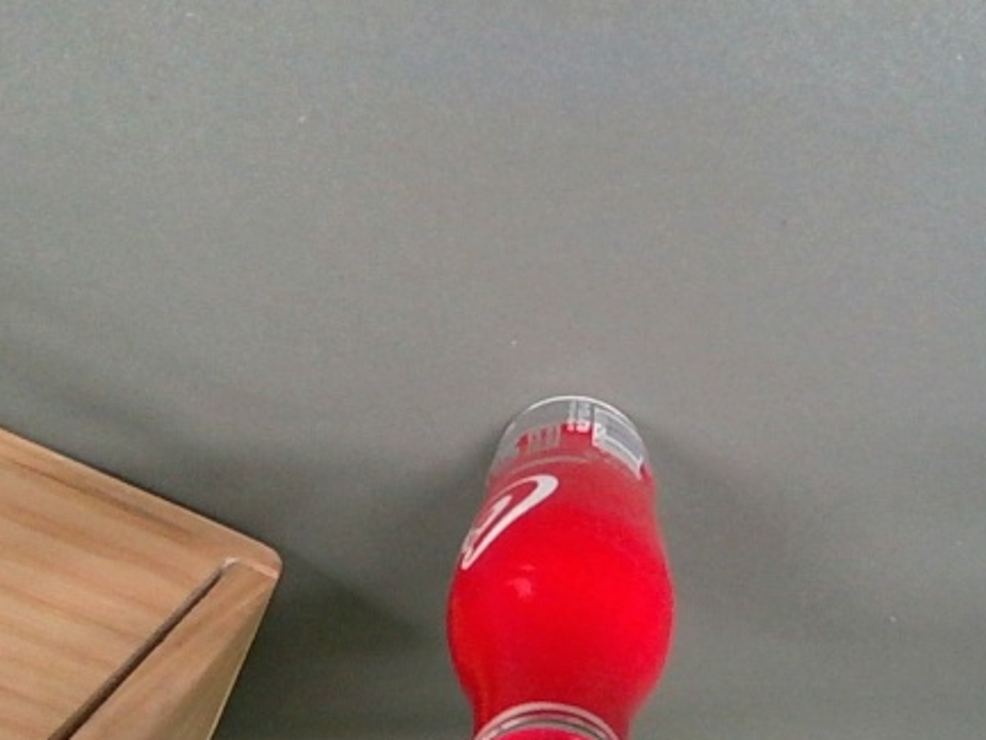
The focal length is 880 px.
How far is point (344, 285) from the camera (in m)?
0.275
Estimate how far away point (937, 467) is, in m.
0.303
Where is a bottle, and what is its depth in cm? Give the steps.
Pixel: (561, 609)
Endpoints: (450, 644), (657, 679)
Size in the image = sqrt((657 - 450)^2 + (679 - 644)^2) = 210 px
Real size: about 4.4 cm
Depth = focal length * real size / size in the image = 880 * 4.4 / 210 = 18.4 cm
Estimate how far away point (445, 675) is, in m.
0.326
